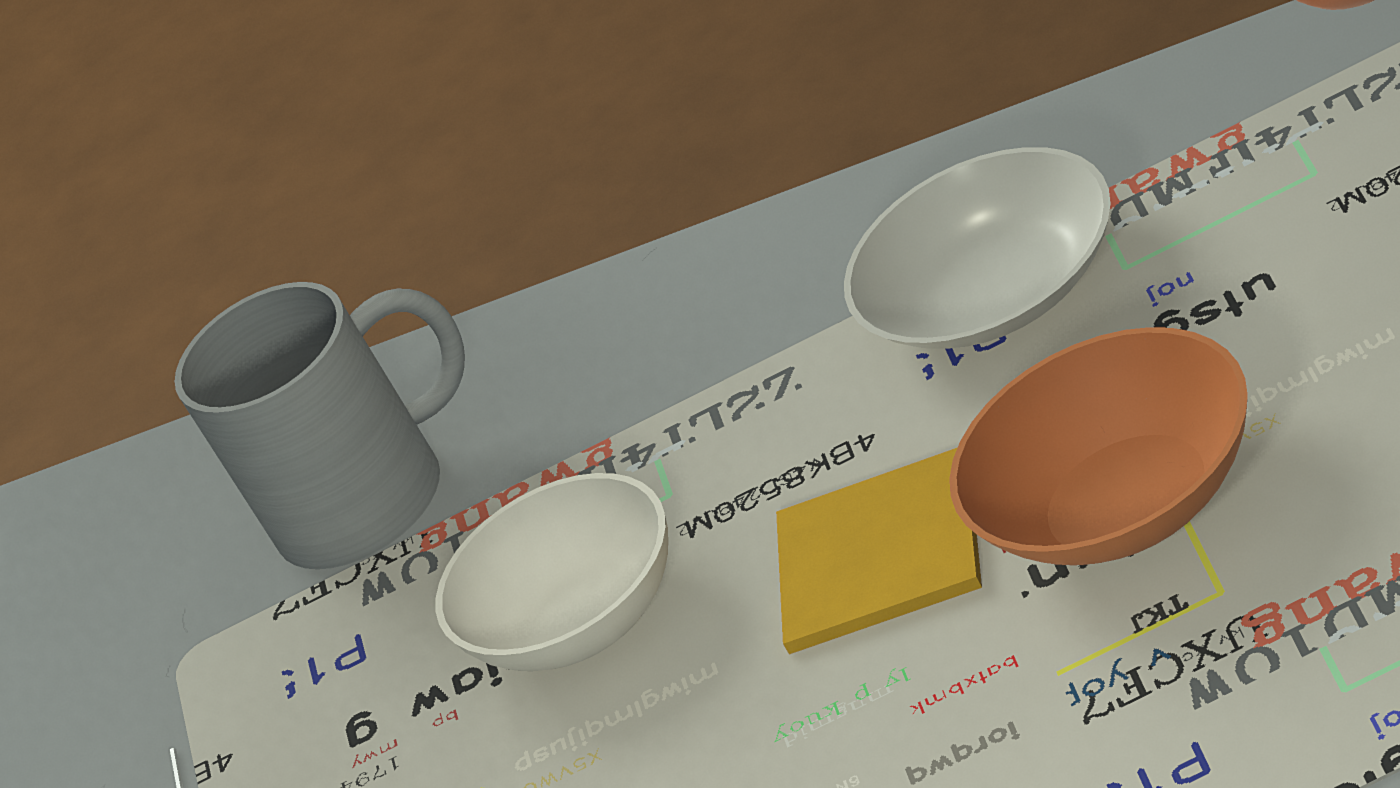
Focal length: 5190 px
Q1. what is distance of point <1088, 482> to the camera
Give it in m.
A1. 2.02

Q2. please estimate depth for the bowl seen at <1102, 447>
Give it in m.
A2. 2.03

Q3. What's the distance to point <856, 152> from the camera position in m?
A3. 3.53

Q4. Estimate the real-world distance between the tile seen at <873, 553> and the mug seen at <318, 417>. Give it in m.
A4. 0.26

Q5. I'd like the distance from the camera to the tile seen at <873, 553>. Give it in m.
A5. 2.04

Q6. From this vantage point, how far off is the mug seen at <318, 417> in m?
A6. 2.15

